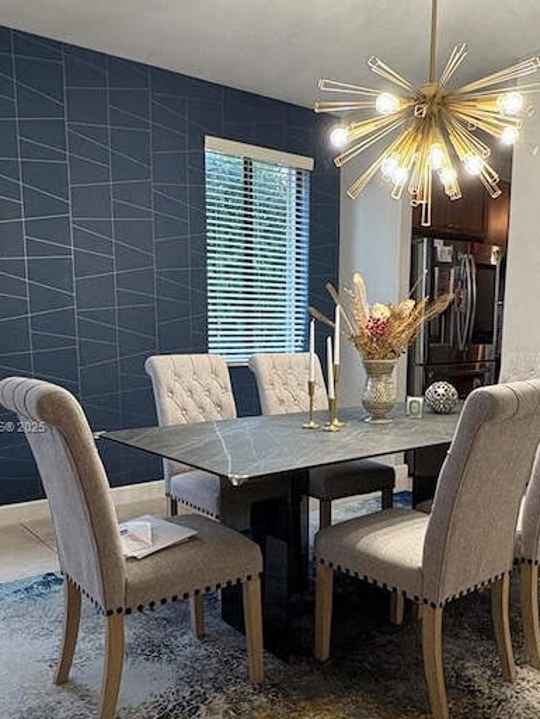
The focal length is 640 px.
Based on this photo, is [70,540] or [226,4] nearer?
[70,540]

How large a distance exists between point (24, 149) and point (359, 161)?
258cm

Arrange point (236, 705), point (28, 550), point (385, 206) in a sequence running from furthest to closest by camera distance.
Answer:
point (385, 206) → point (28, 550) → point (236, 705)

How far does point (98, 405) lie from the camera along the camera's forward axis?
13.8 feet

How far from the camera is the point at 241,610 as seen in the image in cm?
242

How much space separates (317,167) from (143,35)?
5.74ft

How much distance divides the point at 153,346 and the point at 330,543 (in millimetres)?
2586

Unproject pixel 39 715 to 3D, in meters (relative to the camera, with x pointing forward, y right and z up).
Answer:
(1.94, -0.72, -1.11)

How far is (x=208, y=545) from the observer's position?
2.02m

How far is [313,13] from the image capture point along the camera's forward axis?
3.47m

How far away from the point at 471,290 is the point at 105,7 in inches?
129

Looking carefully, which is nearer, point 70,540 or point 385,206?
point 70,540

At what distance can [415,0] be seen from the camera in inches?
129

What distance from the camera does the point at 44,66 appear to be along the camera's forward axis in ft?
13.0

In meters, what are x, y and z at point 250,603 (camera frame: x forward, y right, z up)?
(2.07, -0.06, -0.81)

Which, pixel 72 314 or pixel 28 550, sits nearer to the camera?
pixel 28 550

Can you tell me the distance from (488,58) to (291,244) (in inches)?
74.0

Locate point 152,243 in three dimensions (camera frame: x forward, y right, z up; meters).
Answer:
(4.41, -0.77, 0.75)

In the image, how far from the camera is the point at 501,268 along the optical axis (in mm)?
6166

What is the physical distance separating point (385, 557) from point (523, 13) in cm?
293

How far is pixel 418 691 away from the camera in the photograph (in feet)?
6.53

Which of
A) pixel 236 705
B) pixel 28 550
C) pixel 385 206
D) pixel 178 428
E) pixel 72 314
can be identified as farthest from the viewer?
pixel 385 206

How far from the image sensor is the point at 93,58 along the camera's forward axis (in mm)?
4127
